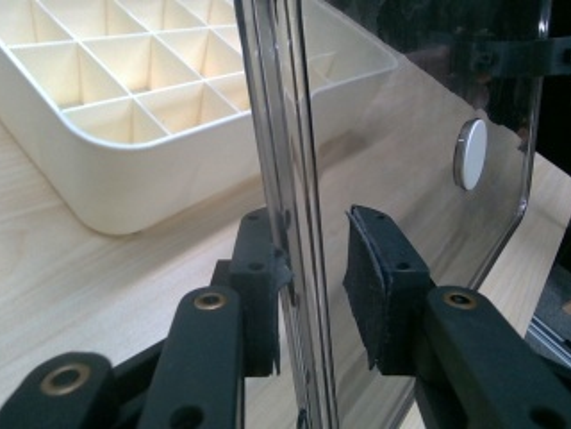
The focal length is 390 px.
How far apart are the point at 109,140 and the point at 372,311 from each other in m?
0.212

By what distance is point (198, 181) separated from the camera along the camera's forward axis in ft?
0.769

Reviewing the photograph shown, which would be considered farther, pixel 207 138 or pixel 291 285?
pixel 207 138

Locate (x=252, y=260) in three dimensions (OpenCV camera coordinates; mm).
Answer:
(-7, 9, 80)

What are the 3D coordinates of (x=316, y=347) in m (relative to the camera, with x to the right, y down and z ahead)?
(0.007, 0.032, 0.093)

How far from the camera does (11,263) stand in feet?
0.637

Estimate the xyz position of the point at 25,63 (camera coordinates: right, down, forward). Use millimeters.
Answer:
(-160, -93, 234)

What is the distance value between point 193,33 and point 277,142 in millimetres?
284

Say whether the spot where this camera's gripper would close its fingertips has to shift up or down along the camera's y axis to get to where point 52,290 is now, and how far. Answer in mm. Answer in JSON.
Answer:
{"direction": "down", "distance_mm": 31}

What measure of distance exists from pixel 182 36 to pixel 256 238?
0.906 ft

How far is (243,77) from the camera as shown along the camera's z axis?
29.6 centimetres

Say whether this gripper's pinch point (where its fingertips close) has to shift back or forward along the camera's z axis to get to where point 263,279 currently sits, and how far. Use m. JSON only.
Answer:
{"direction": "back", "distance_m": 0.038}

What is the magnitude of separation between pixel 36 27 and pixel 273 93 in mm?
297

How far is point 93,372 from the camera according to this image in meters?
0.055

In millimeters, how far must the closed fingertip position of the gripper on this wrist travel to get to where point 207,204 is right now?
164

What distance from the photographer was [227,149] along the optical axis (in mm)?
229

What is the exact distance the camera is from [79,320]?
18.9cm

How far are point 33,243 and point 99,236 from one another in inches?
1.29

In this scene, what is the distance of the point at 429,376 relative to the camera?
2.80 inches

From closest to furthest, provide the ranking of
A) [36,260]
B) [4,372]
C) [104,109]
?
[4,372] < [36,260] < [104,109]

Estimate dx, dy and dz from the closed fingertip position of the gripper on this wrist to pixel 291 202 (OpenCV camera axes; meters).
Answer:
(-0.006, -0.010, -0.034)

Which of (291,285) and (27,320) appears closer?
(291,285)

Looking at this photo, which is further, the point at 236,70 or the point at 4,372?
the point at 236,70

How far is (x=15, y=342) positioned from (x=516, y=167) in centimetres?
34.7

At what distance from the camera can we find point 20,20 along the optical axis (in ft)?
0.892

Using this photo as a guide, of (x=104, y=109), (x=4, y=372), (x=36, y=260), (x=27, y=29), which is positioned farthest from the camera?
(x=27, y=29)

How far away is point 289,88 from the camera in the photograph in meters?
0.073
